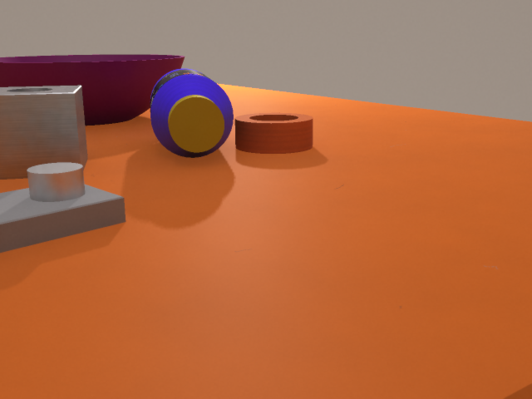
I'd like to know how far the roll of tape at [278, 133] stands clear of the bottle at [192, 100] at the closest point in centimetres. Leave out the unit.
0.5

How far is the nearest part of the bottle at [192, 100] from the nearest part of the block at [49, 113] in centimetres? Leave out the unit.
3.8

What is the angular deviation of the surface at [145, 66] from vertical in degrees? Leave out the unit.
21

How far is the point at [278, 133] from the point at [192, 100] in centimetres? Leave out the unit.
6.9

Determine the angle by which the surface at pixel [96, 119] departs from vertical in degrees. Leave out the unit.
59

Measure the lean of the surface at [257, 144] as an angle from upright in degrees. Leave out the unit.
0

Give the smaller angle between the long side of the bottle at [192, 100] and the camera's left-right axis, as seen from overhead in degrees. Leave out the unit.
79

